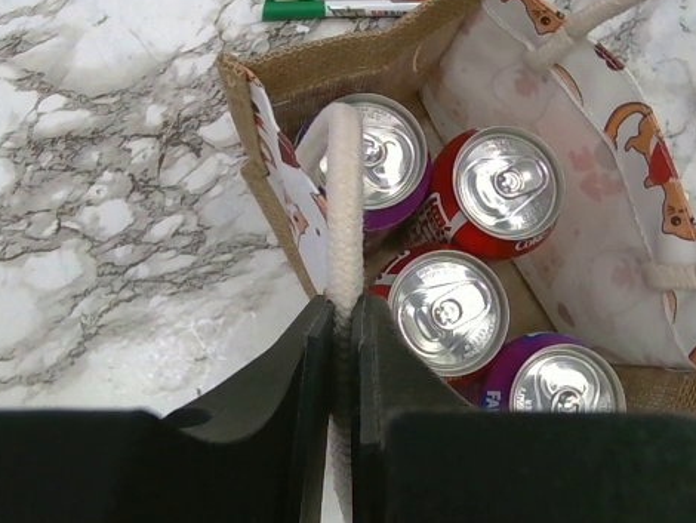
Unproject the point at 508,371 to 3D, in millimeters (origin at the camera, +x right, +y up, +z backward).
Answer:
(70, -48, -252)

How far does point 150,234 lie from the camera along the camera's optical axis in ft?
1.160

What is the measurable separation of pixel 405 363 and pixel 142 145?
308mm

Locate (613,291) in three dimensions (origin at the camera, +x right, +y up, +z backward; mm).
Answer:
(131, -15, -280)

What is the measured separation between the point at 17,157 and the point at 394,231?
23.4cm

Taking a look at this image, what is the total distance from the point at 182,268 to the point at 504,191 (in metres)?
0.197

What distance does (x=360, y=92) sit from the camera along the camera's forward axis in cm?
27.1

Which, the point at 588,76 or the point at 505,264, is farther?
the point at 505,264

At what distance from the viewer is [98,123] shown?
1.181 ft

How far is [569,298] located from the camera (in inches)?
12.38

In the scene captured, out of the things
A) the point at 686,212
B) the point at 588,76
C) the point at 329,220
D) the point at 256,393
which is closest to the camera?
the point at 256,393

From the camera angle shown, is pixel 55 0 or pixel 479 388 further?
pixel 55 0

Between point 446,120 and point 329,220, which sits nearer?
point 329,220

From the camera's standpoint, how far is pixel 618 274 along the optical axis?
10.80 inches

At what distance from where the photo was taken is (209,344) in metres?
0.348

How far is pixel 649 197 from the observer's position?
24.5cm

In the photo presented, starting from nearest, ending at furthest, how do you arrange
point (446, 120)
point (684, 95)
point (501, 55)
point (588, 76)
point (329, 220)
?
1. point (329, 220)
2. point (588, 76)
3. point (501, 55)
4. point (446, 120)
5. point (684, 95)

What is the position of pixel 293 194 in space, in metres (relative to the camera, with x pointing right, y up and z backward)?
(-0.023, 0.028, -0.246)

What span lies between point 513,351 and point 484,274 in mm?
37

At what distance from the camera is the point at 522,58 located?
0.270 meters

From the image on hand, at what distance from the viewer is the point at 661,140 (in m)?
0.234

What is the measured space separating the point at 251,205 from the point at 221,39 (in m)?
0.113

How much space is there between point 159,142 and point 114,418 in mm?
352
